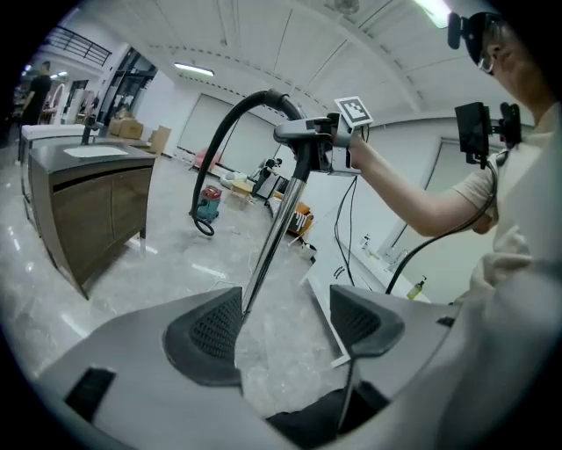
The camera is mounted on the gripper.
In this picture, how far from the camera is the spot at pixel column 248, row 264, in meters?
about 1.42 meters
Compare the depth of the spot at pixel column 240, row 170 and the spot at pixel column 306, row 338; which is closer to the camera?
the spot at pixel column 306, row 338
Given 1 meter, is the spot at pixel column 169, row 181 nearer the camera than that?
no
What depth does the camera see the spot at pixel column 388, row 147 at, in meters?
about 1.48 meters
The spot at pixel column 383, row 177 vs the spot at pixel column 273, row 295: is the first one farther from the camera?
no
